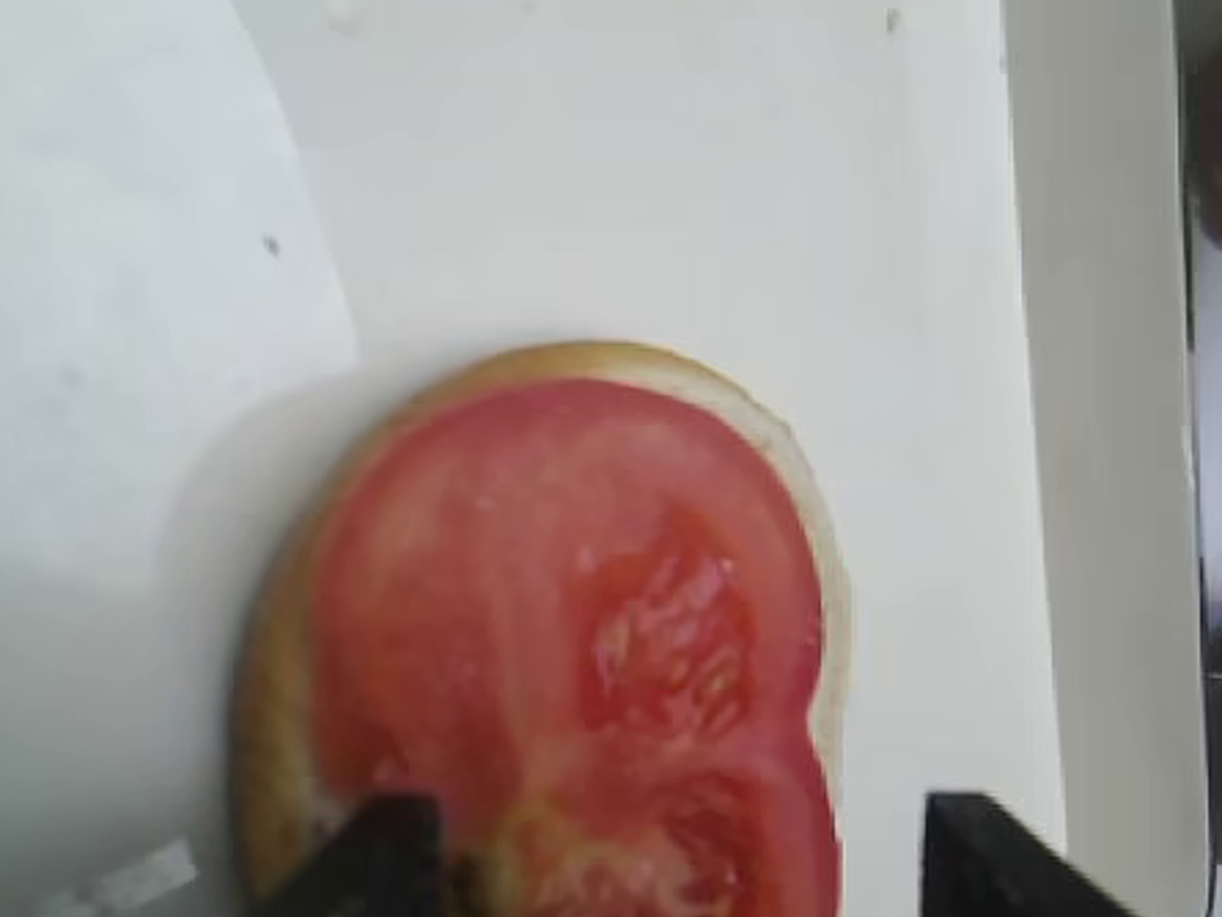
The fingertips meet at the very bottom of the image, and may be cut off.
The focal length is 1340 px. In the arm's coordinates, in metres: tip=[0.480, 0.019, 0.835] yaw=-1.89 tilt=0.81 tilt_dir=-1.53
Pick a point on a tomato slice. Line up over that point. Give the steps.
Tomato slice: at (578, 770)
Going straight down, the gripper lands at: (529, 838)
Error right in the picture ≈ 0.005 m
Error up in the picture ≈ 0.006 m
Picture right, in the arm's axes = (cos(yaw), sin(yaw)) = (cos(-1.89), sin(-1.89)) = (-0.314, -0.949)
Picture up, in the arm's axes = (-sin(yaw), cos(yaw)) = (0.949, -0.314)
Move = error right × picture right + error up × picture up = 0.005 × (-0.314, -0.949) + 0.006 × (0.949, -0.314) = (0.004, -0.007) m
New position = tip + move = (0.480, 0.019) + (0.004, -0.007) = (0.484, 0.012) m
Length of the move = √(0.004² + (-0.007)²) = 0.008 m
Lined up already (within 0.02 m)? 0.008 < 0.02, so yes
